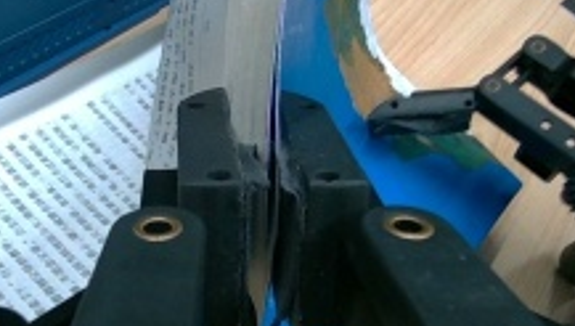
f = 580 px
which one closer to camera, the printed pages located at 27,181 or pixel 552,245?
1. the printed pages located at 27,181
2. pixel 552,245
1.
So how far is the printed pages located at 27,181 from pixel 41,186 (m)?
0.005 metres.
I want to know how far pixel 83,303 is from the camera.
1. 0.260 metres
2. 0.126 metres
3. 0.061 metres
3.
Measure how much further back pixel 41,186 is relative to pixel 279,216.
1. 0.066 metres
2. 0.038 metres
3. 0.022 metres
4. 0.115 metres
4.
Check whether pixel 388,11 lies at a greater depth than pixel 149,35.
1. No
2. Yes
2.
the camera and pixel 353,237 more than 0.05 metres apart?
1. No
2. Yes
2.
